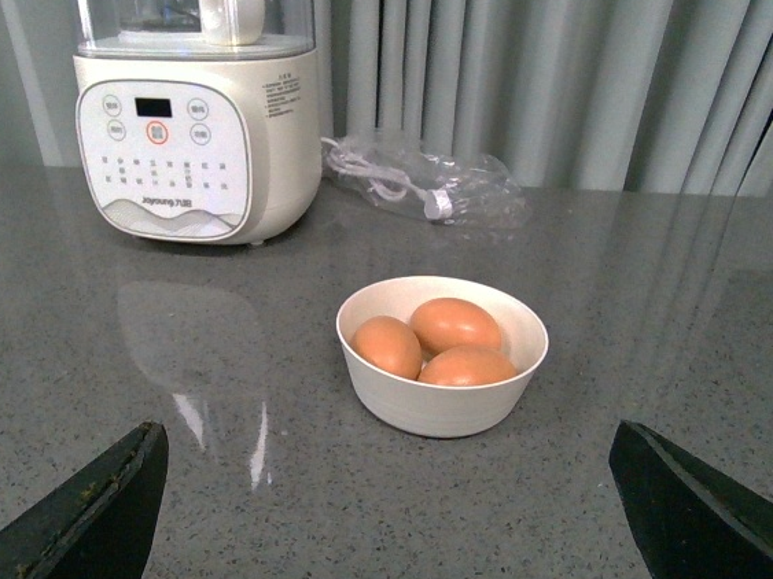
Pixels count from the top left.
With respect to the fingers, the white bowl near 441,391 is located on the right.
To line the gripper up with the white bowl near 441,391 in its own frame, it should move 4.4 cm right and 9.7 cm down.
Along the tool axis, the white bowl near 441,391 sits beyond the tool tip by 13.8 cm.
